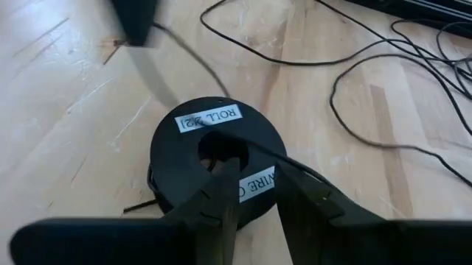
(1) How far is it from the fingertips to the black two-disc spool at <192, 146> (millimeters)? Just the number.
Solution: 33
